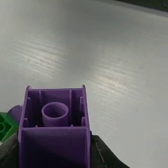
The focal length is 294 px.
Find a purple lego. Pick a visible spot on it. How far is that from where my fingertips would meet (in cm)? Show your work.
Where the fingertips would meet: at (55, 141), depth: about 14.9 cm
Purple lego: at (54, 129), depth: about 13.0 cm
Forward = object depth - fingertip depth = 13.0 - 14.9 = -1.9 cm
Right of the fingertips: about 0.0 cm
Down from the fingertips: about -0.7 cm
Distance = sqrt(forward^2 + right^2 + down^2) = sqrt((-1.9)^2 + 0.0^2 + (-0.7)^2) = 2.0 cm
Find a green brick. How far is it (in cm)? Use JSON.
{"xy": [2, 125], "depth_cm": 42.7}
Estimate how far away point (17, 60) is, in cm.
46.5
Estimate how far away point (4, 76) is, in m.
0.472
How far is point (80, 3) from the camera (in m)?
0.430
